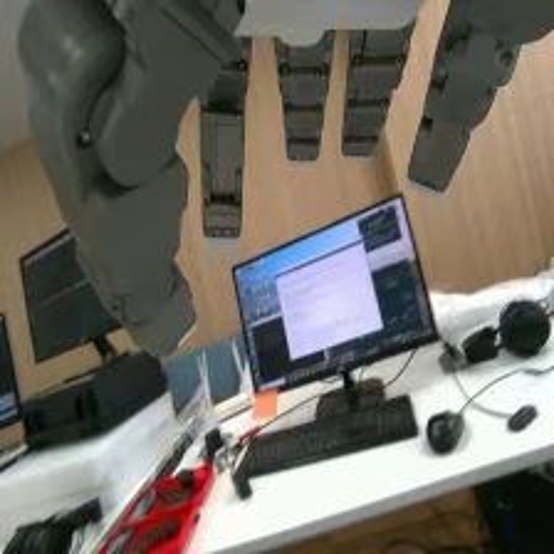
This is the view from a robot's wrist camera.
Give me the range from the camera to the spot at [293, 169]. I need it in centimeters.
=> about 257 cm
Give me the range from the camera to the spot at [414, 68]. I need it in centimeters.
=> about 229 cm
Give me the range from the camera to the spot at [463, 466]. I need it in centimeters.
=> about 58 cm
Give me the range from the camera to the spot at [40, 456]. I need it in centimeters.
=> about 104 cm
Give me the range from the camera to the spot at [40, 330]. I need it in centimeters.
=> about 124 cm
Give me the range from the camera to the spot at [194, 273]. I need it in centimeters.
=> about 266 cm
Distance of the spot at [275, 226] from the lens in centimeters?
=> about 259 cm
